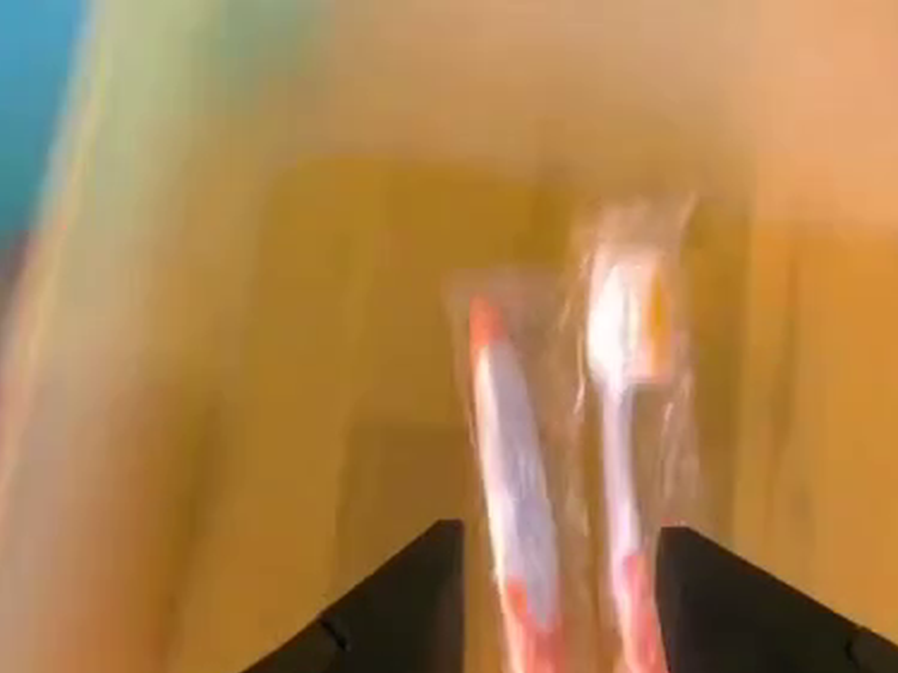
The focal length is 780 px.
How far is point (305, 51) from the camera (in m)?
0.18
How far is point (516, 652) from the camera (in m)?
0.15
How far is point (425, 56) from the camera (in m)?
0.18
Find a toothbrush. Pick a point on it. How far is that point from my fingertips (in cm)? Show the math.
Where the fingertips would meet: at (565, 573), depth ≈ 11.0 cm
Toothbrush: at (523, 535), depth ≈ 15.1 cm
Ahead = object depth - fingertip depth = 15.1 - 11.0 = 4.1 cm
Right of the fingertips ≈ -0.4 cm
Down from the fingertips ≈ 0.0 cm
Distance = sqrt(ahead^2 + right^2 + down^2) = sqrt(4.1^2 + (-0.4)^2 + 0.0^2) = 4.1 cm
